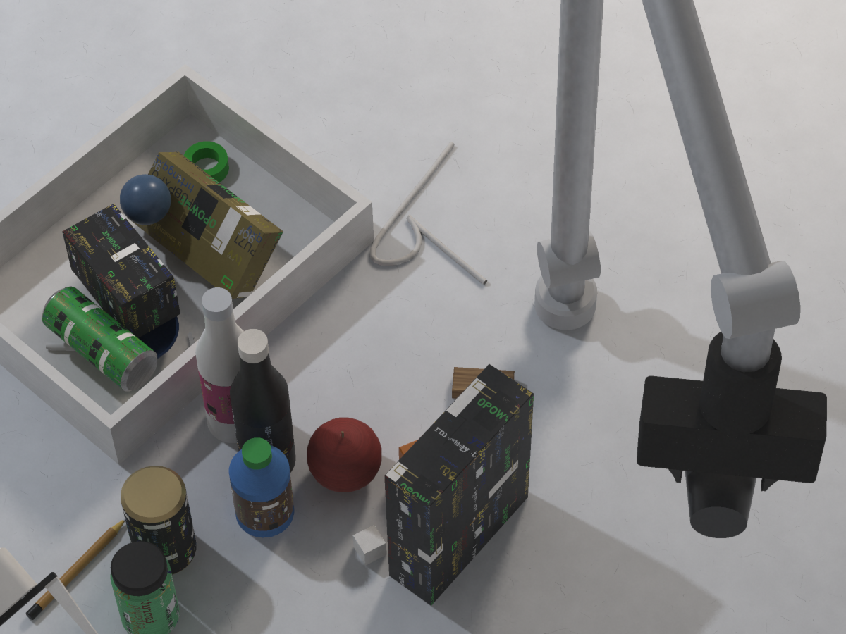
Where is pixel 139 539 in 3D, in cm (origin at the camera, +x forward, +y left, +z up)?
(231.8, 28.8, -22.6)

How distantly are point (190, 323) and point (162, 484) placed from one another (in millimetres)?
299

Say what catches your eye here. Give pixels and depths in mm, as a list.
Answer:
- bottle (261, 489): 2325 mm
- can (99, 339): 2448 mm

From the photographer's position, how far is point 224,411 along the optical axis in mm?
2413

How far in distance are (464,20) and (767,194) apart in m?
0.44

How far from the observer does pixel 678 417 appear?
1937 millimetres

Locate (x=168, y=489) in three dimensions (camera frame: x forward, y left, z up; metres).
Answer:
(2.294, 0.255, -0.174)

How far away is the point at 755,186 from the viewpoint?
2.65 meters

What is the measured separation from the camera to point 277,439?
2.37 metres

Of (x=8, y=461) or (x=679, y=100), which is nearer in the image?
(x=679, y=100)

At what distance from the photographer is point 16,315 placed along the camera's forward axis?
8.393 feet

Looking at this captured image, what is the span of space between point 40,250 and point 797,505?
2.948 ft

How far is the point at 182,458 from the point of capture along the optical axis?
2456mm

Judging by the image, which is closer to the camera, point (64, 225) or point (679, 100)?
point (679, 100)

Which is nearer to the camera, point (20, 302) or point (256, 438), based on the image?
point (256, 438)

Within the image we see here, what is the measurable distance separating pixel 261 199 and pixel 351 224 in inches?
5.92

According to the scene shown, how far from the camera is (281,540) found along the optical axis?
239.9 cm

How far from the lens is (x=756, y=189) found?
8.696 feet
